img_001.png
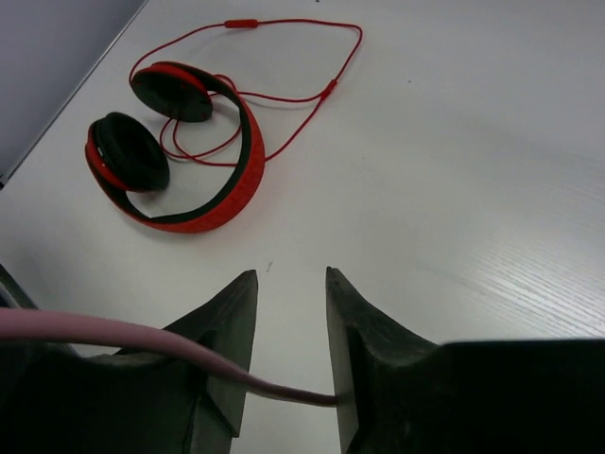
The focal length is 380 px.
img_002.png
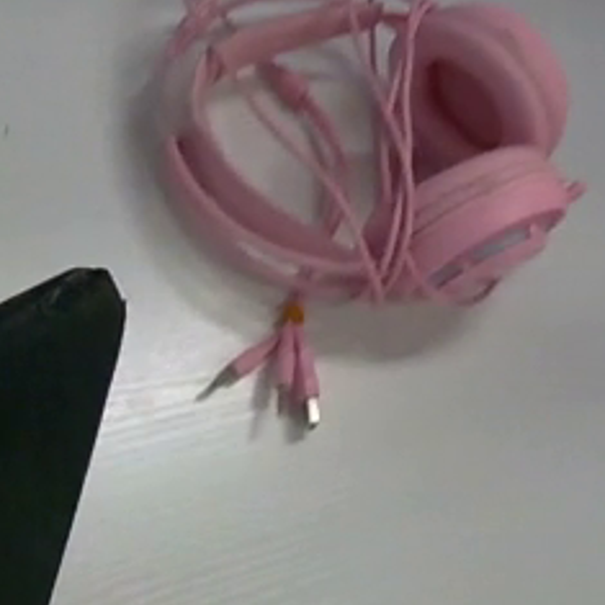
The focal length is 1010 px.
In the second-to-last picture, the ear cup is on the left.
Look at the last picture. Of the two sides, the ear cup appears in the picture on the right.
